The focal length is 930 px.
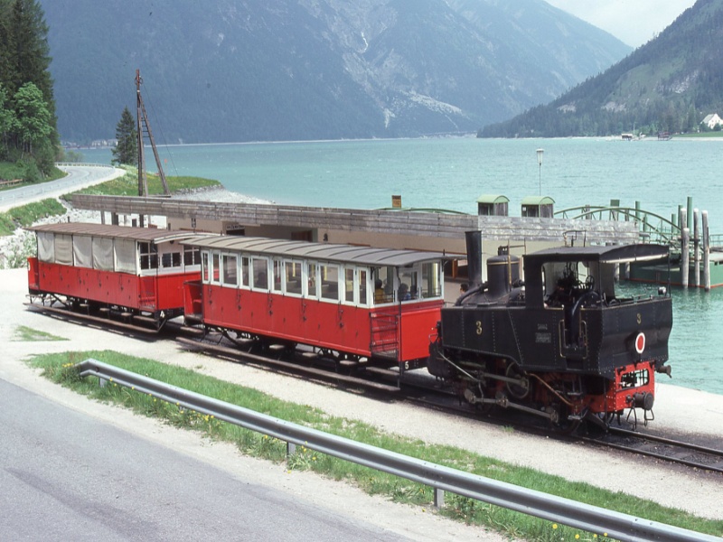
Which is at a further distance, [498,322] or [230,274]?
[230,274]

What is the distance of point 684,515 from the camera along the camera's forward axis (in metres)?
11.7

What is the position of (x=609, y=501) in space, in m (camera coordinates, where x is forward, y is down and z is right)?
(11.88, 2.96, 3.18)

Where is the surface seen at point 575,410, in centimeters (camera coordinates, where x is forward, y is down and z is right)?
(1561, 236, 360)

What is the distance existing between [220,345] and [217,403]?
1137 cm

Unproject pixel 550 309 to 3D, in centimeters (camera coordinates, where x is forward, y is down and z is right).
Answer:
(1547, 64, 316)

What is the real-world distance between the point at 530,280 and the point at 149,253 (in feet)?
47.1

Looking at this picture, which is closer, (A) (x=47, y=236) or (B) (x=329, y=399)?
(B) (x=329, y=399)

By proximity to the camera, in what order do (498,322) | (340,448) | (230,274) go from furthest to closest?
(230,274)
(498,322)
(340,448)

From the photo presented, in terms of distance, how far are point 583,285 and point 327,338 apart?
6.50 meters

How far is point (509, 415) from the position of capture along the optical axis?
57.3 ft

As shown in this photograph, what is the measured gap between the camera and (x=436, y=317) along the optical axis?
19.3m

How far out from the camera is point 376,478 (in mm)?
11406

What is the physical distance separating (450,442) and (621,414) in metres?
3.13

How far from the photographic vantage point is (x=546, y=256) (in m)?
15.4

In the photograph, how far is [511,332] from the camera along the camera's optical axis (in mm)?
16109

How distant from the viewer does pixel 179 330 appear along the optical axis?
91.0 ft

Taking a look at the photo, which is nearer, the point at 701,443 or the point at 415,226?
the point at 701,443

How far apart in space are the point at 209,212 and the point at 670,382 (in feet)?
53.5

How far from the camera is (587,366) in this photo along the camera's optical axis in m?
15.0

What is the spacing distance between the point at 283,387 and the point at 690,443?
846 cm

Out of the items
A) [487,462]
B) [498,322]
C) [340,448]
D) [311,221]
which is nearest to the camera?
[340,448]

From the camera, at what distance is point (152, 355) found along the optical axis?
78.1ft
